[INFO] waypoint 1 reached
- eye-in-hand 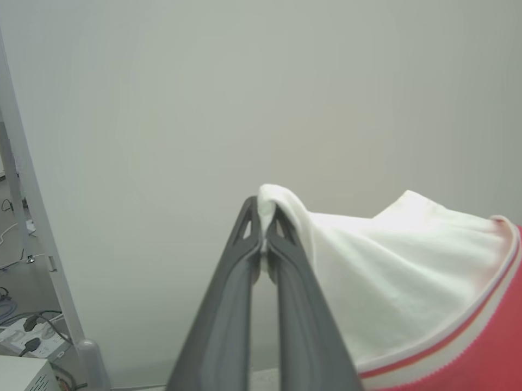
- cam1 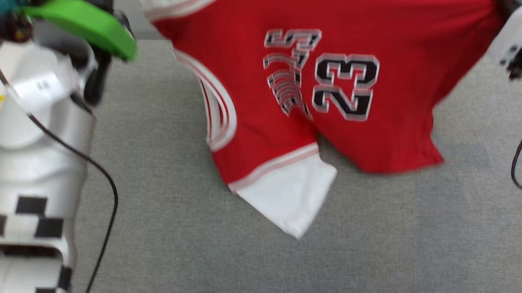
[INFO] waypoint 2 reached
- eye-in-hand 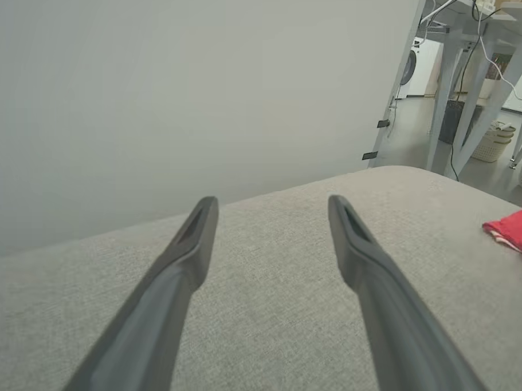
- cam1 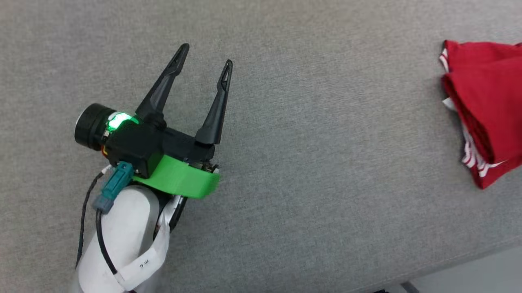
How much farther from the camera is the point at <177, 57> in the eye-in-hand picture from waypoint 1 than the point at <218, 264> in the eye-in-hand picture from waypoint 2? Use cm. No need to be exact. 15 cm
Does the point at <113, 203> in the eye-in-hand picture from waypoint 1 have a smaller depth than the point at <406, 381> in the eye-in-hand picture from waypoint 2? nope
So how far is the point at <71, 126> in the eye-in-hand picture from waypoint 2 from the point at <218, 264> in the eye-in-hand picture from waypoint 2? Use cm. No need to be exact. 32 cm
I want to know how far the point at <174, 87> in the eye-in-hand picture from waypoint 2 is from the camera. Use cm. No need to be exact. 43 cm
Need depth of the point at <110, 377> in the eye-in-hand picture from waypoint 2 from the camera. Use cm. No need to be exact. 5 cm
